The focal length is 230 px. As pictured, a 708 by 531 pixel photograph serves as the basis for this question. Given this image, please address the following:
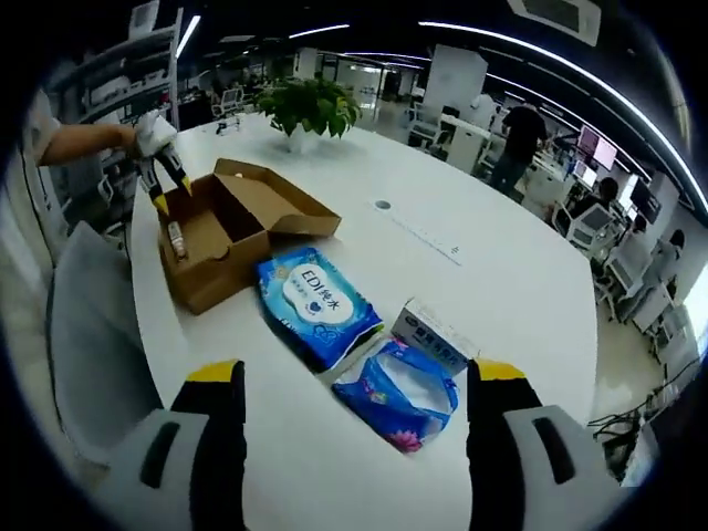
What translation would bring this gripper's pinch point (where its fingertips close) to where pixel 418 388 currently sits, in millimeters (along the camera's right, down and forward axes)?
(56, 79, 85)

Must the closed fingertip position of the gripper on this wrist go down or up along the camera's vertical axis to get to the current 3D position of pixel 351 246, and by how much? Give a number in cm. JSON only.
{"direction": "up", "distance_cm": 8.5}

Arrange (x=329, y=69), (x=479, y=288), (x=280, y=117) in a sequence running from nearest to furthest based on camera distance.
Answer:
(x=479, y=288), (x=280, y=117), (x=329, y=69)

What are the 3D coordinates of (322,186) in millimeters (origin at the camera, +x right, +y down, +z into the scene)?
(-89, -207, 616)

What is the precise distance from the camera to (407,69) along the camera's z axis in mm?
4168

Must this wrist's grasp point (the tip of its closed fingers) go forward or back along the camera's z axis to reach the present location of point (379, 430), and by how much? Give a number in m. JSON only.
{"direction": "forward", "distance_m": 0.092}

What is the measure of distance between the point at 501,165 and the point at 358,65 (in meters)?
4.933

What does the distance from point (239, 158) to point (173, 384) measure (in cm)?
77.9

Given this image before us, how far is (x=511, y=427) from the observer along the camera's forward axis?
48mm

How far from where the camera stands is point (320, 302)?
0.306 meters

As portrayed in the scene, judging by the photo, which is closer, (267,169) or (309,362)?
(309,362)

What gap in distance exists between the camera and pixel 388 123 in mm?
4340

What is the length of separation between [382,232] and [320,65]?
6.972 m

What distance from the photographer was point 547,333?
1.120 ft

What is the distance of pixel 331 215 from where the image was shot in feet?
1.483

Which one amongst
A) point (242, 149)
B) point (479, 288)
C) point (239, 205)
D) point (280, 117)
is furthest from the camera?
point (242, 149)

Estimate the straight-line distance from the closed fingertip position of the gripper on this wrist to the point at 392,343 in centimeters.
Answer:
14.7

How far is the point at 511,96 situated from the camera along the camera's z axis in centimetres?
362.7

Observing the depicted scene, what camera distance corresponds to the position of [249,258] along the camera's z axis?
322mm

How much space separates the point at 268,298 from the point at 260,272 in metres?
0.041

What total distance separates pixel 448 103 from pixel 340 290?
5.701 metres

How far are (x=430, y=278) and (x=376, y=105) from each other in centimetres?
584.2

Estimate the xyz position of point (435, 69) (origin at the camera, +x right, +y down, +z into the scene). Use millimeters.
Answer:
(1864, -4464, 3784)

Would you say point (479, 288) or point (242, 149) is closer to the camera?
point (479, 288)

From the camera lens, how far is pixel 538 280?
456 millimetres

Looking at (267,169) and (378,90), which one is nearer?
(267,169)

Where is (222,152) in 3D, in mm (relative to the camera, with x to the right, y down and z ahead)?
(-558, -463, 793)
